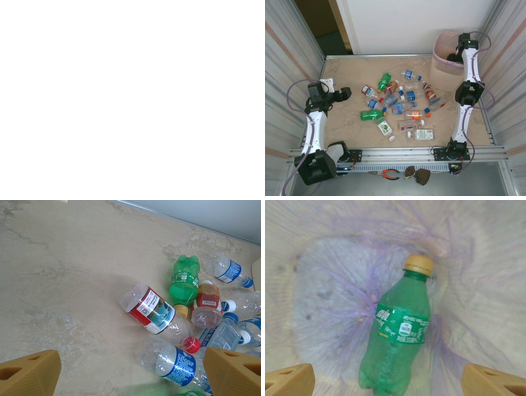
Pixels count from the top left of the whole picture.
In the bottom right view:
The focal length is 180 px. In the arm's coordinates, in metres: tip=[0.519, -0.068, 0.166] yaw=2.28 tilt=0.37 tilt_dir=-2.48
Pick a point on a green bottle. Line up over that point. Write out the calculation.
Green bottle: at (397, 345)
Spot straight below the gripper: (387, 335)
Offset right in the image: about 0.009 m
Offset up in the image: about -0.009 m
Image right, in the arm's axes = (cos(yaw), sin(yaw)) = (cos(2.28), sin(2.28)) = (-0.651, 0.759)
Image up, in the arm's axes = (-sin(yaw), cos(yaw)) = (-0.759, -0.651)
Move = offset right * image right + offset up * image up = 0.009 * (-0.651, 0.759) + (-0.009) * (-0.759, -0.651) = (0.001, 0.013) m
Goal = tip + move = (0.519, -0.068) + (0.001, 0.013) = (0.520, -0.055) m
Length of the move = sqrt(0.001^2 + 0.013^2) = 0.013 m
Lined up before the move (within 0.02 m)? 0.013 < 0.02, so yes
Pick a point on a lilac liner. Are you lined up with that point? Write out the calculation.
Lilac liner: at (325, 311)
Spot straight below the gripper: (387, 335)
Offset right in the image: about -0.083 m
Offset up in the image: about 0.014 m
Image right, in the arm's axes = (cos(yaw), sin(yaw)) = (cos(2.28), sin(2.28)) = (-0.651, 0.759)
Image up, in the arm's axes = (-sin(yaw), cos(yaw)) = (-0.759, -0.651)
Move = offset right * image right + offset up * image up = -0.083 * (-0.651, 0.759) + 0.014 * (-0.759, -0.651) = (0.043, -0.072) m
Goal = tip + move = (0.519, -0.068) + (0.043, -0.072) = (0.562, -0.140) m
Length of the move = sqrt(0.043^2 + (-0.072)^2) = 0.084 m
Lined up (within 0.02 m)? 0.084 >= 0.02, so no
